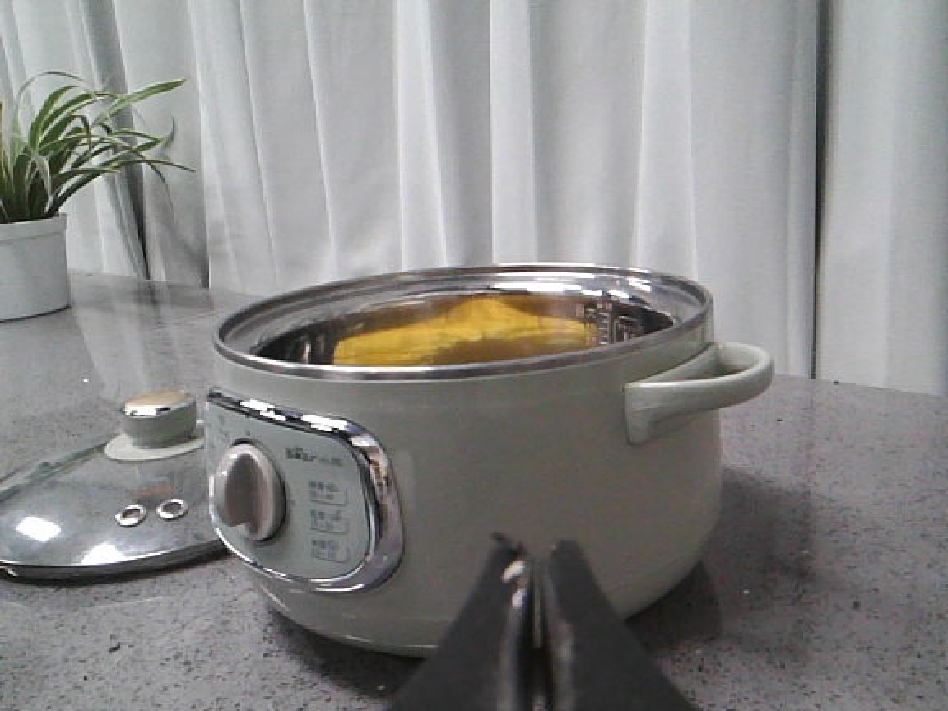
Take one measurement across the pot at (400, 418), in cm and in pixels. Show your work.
Actual span ~ 22.0 cm
Edges: (211, 484), (718, 431)
Apparent span = sqrt((718 - 211)**2 + (484 - 431)**2) = 510 px
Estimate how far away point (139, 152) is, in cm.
126.0
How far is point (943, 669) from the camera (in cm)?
33.2
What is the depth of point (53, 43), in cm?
128.7
